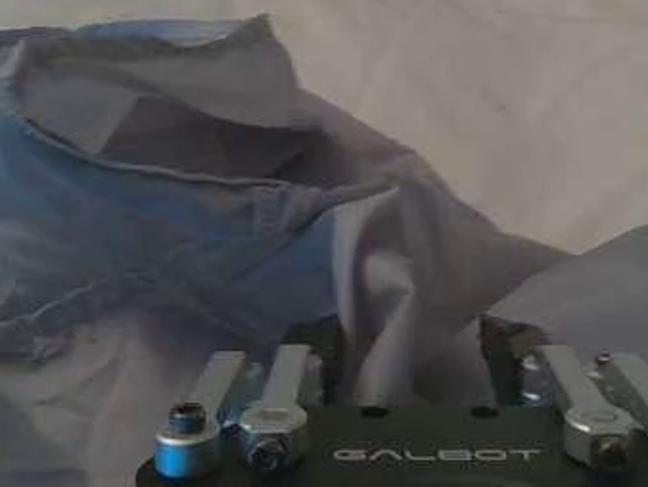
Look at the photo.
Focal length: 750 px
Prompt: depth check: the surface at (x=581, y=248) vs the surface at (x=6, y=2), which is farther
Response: the surface at (x=6, y=2)

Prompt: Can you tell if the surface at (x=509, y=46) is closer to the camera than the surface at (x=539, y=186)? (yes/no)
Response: no

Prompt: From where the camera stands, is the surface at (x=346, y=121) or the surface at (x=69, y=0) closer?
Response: the surface at (x=346, y=121)

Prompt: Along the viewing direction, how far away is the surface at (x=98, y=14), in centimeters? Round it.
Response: 50 cm

